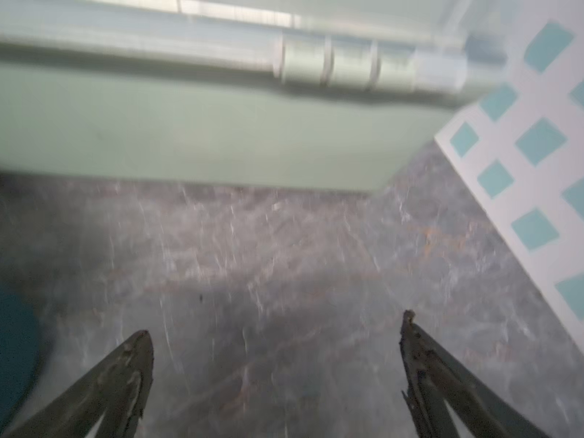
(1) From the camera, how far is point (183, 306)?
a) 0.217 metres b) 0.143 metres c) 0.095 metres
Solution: b) 0.143 metres
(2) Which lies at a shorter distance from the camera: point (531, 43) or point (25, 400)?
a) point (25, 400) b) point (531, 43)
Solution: a) point (25, 400)
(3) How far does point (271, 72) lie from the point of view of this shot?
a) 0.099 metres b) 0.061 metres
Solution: a) 0.099 metres
